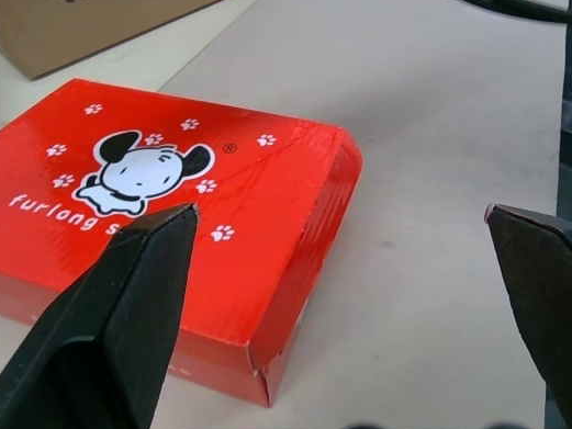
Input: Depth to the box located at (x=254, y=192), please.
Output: 22.9 cm
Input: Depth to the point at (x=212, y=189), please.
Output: 23.3 cm
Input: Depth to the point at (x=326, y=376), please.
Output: 24.7 cm
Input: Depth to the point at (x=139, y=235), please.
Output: 7.9 cm
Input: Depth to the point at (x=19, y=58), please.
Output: 44.6 cm
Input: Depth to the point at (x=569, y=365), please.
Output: 7.0 cm
